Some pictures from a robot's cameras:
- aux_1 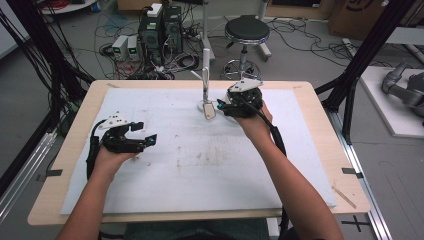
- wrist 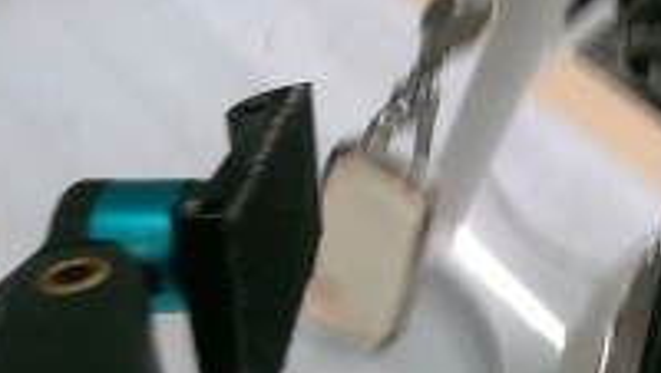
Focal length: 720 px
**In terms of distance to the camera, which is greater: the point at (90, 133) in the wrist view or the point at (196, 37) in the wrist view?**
the point at (196, 37) in the wrist view

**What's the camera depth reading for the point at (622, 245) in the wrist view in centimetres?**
29.4 cm

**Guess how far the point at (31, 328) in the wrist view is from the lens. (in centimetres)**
6.7 cm

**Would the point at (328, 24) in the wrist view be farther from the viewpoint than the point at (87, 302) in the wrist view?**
yep

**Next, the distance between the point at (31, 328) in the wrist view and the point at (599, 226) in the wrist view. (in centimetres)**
27.7 cm

